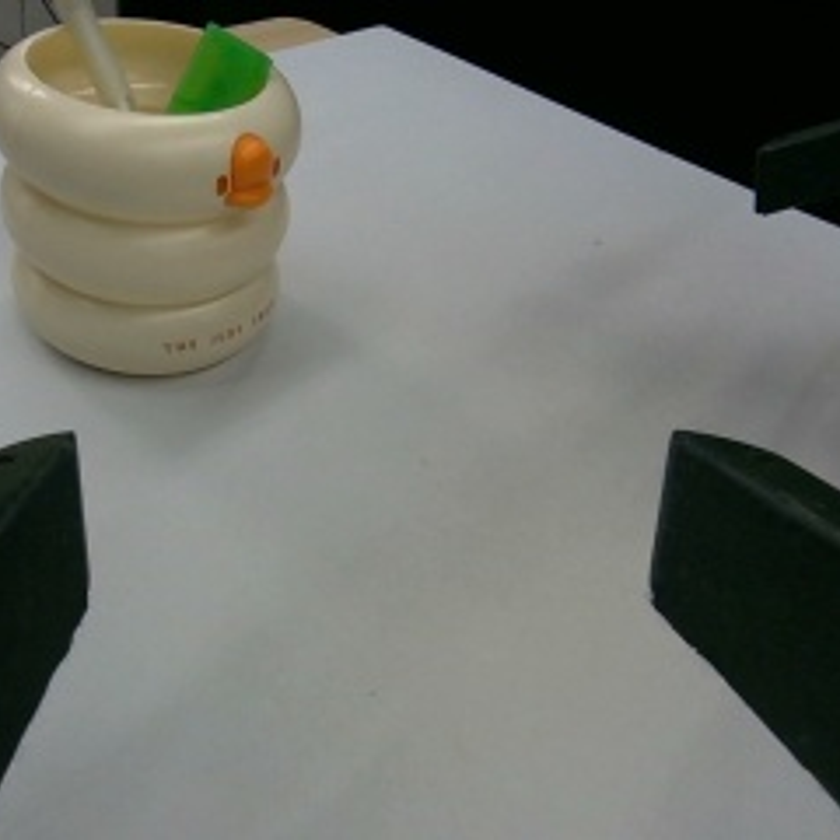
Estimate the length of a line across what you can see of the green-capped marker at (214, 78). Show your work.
Actual size ~ 2.3 cm
Opposite edges: (190, 67), (253, 97)
Size in pixels = sqrt((253 - 190)**2 + (97 - 67)**2) = 70 px
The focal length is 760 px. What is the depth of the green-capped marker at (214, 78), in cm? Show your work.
Depth = focal length * actual size / size in pixels = 760 * 2.3 / 70 = 25.0 cm
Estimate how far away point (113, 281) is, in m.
0.25
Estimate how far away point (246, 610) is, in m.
0.22
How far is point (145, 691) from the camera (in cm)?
20.2
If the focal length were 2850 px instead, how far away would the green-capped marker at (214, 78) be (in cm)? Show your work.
Depth = focal length * actual size / size in pixels = 2850 * 2.3 / 70 = 93.6 cm
